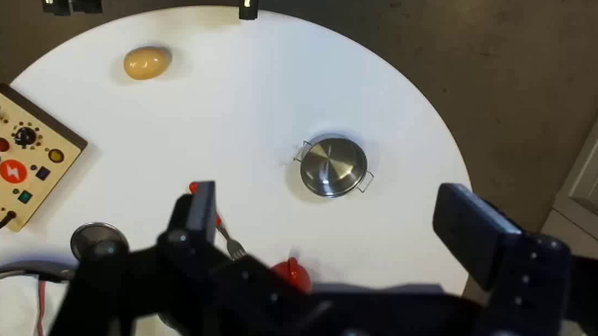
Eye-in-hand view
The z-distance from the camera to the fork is 691 millimetres.
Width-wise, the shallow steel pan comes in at 100 millimetres.
